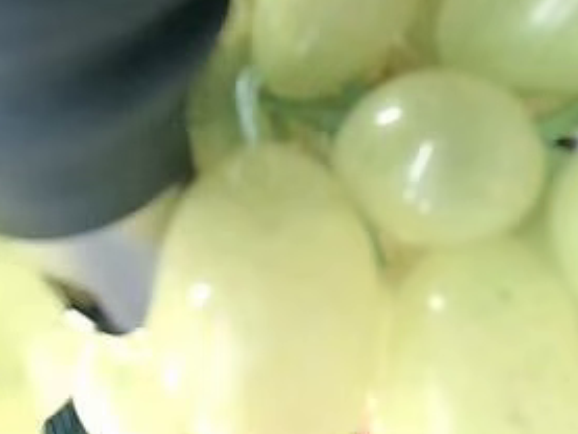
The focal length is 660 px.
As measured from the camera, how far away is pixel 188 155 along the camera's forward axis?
78mm

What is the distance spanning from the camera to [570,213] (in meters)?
0.068

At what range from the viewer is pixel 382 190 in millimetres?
72

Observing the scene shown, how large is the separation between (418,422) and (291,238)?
24 mm

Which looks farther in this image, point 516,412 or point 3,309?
point 3,309

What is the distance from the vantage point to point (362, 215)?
75mm

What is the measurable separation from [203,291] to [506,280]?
3.3cm

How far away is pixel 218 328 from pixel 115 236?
1.7cm

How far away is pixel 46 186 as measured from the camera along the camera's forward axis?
0.214 feet

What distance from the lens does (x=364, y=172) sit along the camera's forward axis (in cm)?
7.3

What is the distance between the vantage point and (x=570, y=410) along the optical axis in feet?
0.226

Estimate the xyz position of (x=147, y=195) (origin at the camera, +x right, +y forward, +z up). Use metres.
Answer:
(-0.015, 0.074, 0.002)

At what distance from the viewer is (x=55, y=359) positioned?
0.321 ft

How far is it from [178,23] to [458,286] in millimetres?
39

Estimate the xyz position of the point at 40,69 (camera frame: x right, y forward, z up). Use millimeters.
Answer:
(-19, 53, 11)

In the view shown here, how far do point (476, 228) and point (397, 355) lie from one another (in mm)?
17

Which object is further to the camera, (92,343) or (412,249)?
(92,343)

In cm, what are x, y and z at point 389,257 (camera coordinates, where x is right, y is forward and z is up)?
(1.2, 7.6, -0.5)

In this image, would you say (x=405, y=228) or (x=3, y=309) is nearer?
(x=405, y=228)

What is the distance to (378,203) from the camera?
0.238ft
